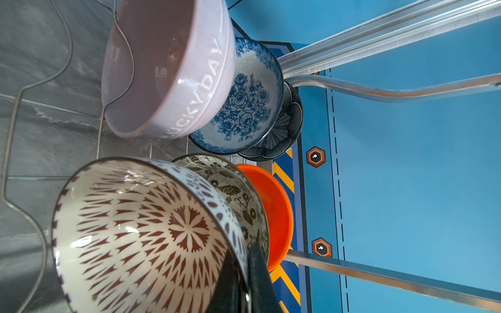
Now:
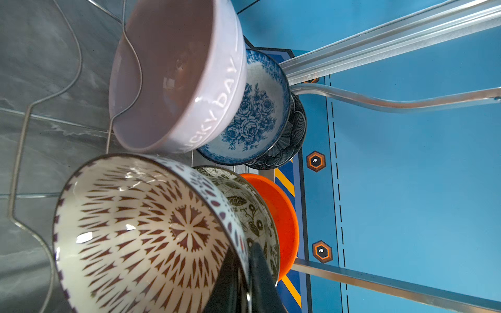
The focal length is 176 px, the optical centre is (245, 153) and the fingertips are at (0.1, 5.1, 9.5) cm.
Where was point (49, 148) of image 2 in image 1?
[33, 134]
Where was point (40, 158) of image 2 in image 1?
[24, 145]
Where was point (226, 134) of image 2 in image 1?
[222, 126]
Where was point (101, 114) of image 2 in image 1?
[89, 102]
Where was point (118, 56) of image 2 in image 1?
[111, 45]
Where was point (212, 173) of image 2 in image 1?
[204, 161]
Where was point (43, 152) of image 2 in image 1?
[28, 139]
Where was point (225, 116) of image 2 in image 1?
[212, 101]
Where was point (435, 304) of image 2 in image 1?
[432, 294]
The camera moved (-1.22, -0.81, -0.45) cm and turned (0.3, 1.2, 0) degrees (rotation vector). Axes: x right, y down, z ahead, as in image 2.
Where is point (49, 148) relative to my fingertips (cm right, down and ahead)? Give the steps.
Match in image 1: (33, 134)
Lens distortion: small
With the camera's turn undone = (33, 134) rotated by (-0.3, -1.2, 0) degrees = (24, 134)
Parallax in x = 24 − 49 = -25 px
Pixels from centre = 24 − 245 = -221 px
Depth = (focal length × move right − pixels from centre × move ahead) / parallax = (176 × (-1.22) − (-221) × (-0.45)) / (-25) = (-214.72 − 99.45) / (-25) = -314.17 / (-25) = 12.6 cm
Right of the camera = (x − centre x) × depth / focal length = (49 − 245) × 12.6 / 176 = -14.0 cm
Down from the camera = (y − centre y) × depth / focal length = (148 − 153) × 12.6 / 176 = -0.4 cm
From the fingertips = (right, down, depth) − fingertips = (-14.0, -0.4, 12.6) − (0.1, 5.1, 9.5) = (-14.1, -5.5, 3.1) cm
If I closed now, would that point be between the fingertips? no
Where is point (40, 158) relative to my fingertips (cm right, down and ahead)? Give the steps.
Match in image 1: (24, 145)
Lens distortion: small
With the camera's turn undone = (24, 145) rotated by (-0.3, -1.2, 0) degrees = (14, 146)
Parallax in x = 14 − 40 = -26 px
Pixels from centre = 14 − 245 = -231 px
Depth = (focal length × move right − pixels from centre × move ahead) / parallax = (176 × (-1.22) − (-231) × (-0.45)) / (-26) = (-214.72 − 103.95) / (-26) = -318.67 / (-26) = 12.3 cm
Right of the camera = (x − centre x) × depth / focal length = (40 − 245) × 12.3 / 176 = -14.3 cm
Down from the camera = (y − centre y) × depth / focal length = (158 − 153) × 12.3 / 176 = 0.3 cm
From the fingertips = (right, down, depth) − fingertips = (-14.3, 0.3, 12.3) − (0.1, 5.1, 9.5) = (-14.4, -4.8, 2.8) cm
If I closed now, would that point be between the fingertips? no
